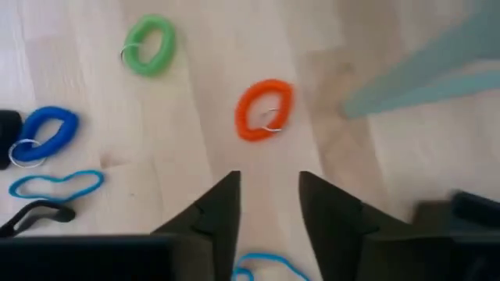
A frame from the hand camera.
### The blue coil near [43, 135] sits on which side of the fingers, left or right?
left

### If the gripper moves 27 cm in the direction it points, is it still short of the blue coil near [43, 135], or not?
No

